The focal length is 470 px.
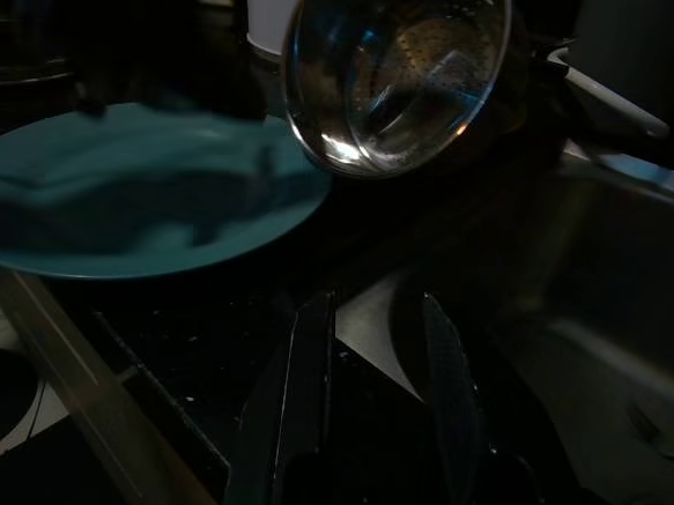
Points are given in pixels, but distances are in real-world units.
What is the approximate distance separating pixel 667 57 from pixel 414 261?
0.301 meters

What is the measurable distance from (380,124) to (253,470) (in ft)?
0.883

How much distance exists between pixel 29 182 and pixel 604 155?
0.459 m

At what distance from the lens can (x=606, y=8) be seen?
391 mm

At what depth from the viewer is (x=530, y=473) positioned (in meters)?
0.066

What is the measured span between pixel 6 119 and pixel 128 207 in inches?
6.76

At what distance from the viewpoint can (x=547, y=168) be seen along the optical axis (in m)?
0.412

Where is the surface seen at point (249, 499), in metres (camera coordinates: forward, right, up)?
(0.065, -0.012, -0.034)

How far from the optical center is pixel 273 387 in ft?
0.262

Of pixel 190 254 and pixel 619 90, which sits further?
pixel 619 90

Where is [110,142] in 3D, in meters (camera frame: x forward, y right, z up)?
(0.310, -0.152, 0.074)

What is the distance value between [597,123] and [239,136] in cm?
34.0

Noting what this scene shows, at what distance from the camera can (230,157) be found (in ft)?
1.034

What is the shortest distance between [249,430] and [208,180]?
23.6 centimetres

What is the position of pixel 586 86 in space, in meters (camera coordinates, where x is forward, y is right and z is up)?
(0.416, 0.227, 0.152)

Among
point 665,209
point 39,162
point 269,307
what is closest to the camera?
point 269,307

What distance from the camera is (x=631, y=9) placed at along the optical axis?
37.7 centimetres

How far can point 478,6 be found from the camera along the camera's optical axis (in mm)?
270

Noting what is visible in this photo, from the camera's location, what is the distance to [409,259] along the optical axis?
0.283 meters

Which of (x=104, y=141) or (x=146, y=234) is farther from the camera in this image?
(x=104, y=141)

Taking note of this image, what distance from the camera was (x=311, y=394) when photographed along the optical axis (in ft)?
0.255

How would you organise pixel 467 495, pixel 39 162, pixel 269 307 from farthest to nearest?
pixel 39 162 → pixel 269 307 → pixel 467 495
